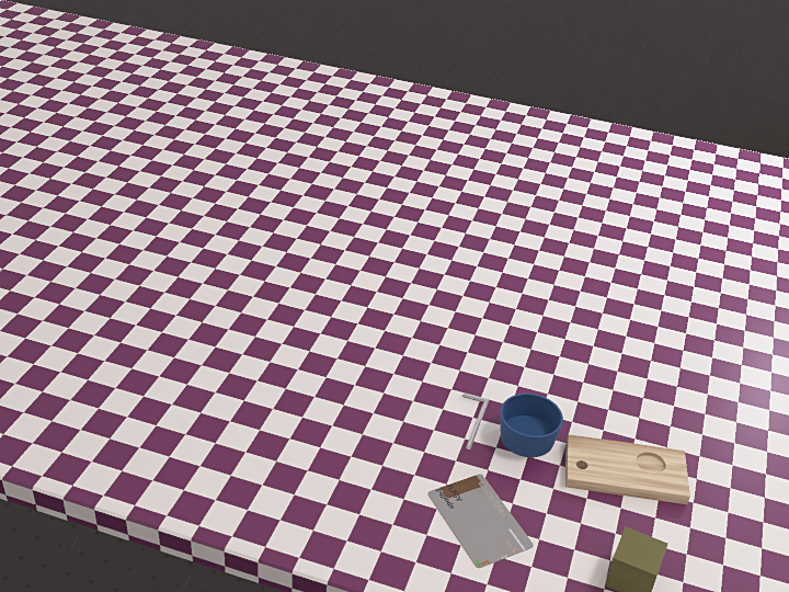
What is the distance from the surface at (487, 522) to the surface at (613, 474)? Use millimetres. 123 mm
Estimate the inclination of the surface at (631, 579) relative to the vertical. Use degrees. 0°
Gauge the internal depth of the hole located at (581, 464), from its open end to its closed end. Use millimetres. 8 mm
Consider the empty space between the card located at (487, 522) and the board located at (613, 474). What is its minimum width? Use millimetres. 59 mm
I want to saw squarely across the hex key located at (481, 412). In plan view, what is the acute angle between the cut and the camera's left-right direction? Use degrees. 16°
